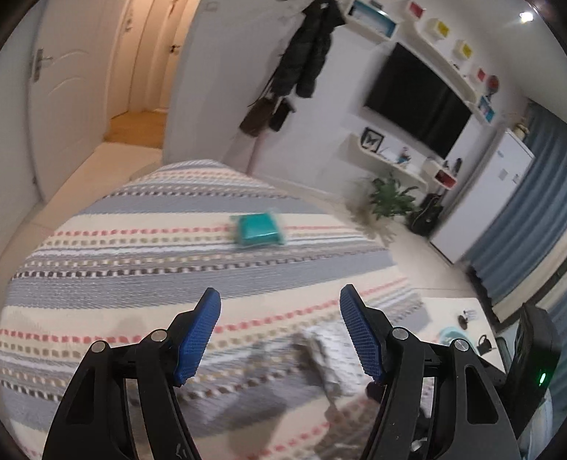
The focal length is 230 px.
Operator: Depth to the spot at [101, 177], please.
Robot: approximately 1242 millimetres
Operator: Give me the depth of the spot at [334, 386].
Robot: approximately 180 millimetres
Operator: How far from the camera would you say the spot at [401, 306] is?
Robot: approximately 306 millimetres
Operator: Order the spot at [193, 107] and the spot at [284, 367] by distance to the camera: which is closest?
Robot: the spot at [284, 367]
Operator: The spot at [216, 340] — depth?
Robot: approximately 182 millimetres
